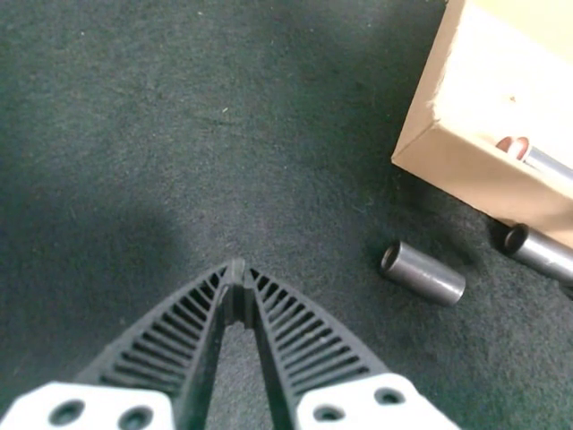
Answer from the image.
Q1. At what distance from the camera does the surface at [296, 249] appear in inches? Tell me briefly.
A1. Its depth is about 6.8 inches.

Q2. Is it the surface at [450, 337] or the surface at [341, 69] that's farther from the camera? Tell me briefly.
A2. That's the surface at [341, 69].

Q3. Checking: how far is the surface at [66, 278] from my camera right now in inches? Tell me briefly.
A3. Somewhere near 5.8 inches.

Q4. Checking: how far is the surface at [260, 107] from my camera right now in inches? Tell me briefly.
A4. The camera is 7.7 inches from the surface at [260, 107].

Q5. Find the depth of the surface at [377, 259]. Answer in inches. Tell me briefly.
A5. About 7.0 inches.

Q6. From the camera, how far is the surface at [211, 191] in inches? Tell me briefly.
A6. About 6.8 inches.

